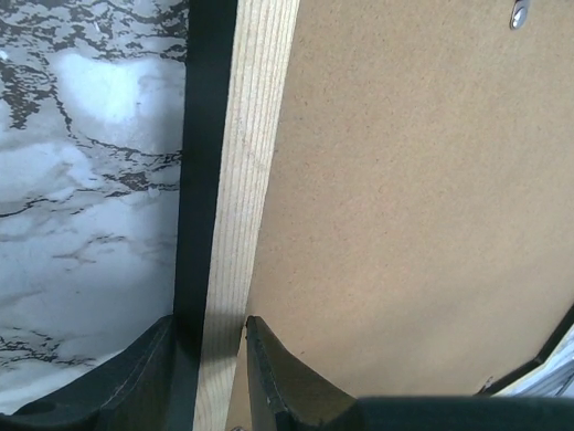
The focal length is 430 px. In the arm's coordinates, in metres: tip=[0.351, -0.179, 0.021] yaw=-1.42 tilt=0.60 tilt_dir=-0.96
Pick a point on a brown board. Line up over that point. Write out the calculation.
Brown board: pixel (417, 260)
Where the gripper would land: (209, 325)
Offset right in the image ≈ 0.105 m
Offset up in the image ≈ -0.008 m (measured parallel to the ground, though from here the point appears above the landing spot)
Image right, in the arm's axes = (cos(yaw), sin(yaw)) = (cos(-1.42), sin(-1.42)) = (0.150, -0.989)
Image up, in the arm's axes = (-sin(yaw), cos(yaw)) = (0.989, 0.150)
Move = offset right × image right + offset up × image up = 0.105 × (0.150, -0.989) + (-0.008) × (0.989, 0.150) = (0.008, -0.105) m
New position = tip + move = (0.351, -0.179) + (0.008, -0.105) = (0.359, -0.284) m
Length of the move = √(0.008² + (-0.105)²) = 0.105 m
Lined up to begin with (within 0.02 m)? 0.105 ≥ 0.02, so no
